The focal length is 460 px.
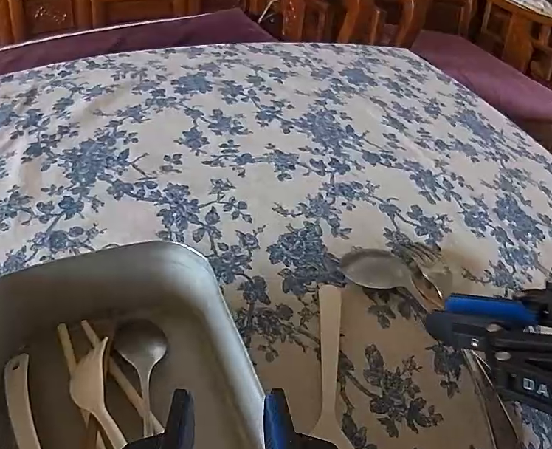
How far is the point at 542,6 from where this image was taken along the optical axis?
4.681 ft

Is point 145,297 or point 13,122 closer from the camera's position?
point 145,297

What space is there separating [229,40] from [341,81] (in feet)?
1.69

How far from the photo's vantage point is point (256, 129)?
17.71 inches

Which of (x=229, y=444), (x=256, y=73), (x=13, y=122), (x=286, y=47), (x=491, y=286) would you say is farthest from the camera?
(x=286, y=47)

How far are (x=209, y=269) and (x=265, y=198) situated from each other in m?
0.15

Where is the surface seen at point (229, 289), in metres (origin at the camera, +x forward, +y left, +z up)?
(0.283, 0.029, -0.041)

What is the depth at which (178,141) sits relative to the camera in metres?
0.42

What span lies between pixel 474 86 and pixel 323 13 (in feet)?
1.27

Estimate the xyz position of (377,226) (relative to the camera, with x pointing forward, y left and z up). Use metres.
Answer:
(0.353, -0.080, 0.000)

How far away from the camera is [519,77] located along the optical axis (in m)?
1.16

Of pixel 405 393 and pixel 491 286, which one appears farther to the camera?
pixel 491 286

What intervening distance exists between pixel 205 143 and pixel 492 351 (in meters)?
0.31

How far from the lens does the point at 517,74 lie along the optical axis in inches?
46.04

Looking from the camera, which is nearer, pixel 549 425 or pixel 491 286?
pixel 549 425

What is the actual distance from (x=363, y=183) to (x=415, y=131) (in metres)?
0.15

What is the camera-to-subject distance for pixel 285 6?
1.05 metres

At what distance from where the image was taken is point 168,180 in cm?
36.0

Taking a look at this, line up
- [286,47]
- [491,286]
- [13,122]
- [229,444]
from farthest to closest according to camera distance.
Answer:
[286,47] → [13,122] → [491,286] → [229,444]

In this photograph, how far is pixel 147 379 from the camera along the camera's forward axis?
0.697 feet

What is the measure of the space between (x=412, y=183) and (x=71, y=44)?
0.92 m

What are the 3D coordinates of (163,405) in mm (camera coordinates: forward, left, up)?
(214, 57, -92)

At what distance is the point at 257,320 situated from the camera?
267 millimetres
